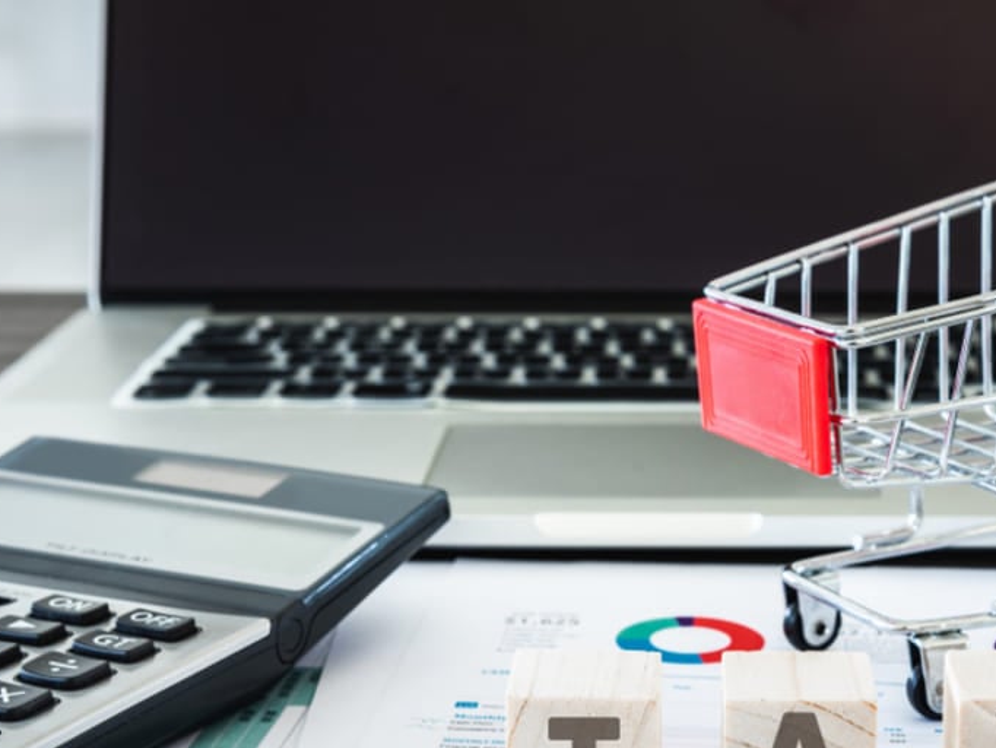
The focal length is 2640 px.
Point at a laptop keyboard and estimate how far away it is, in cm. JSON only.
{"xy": [428, 360], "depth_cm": 68.8}
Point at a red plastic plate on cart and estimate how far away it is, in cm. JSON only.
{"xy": [764, 384], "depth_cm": 49.8}
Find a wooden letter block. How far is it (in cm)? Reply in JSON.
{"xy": [586, 745], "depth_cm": 46.3}
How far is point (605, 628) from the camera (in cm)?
54.9
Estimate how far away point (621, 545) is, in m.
0.585
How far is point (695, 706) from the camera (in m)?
0.514
